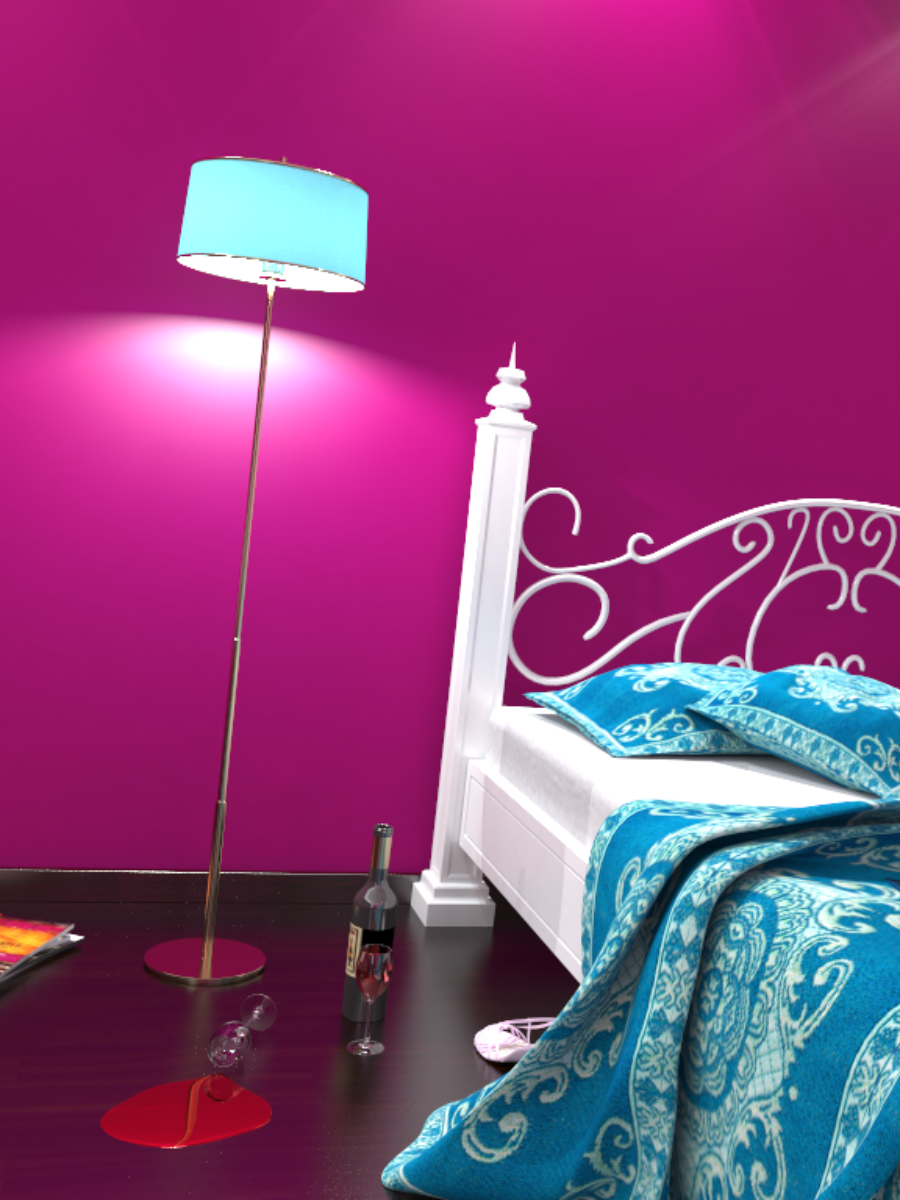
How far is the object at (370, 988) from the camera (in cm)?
208.3
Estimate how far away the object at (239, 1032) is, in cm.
202.9
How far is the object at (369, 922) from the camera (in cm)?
220.7
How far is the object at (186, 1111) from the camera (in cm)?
181.8
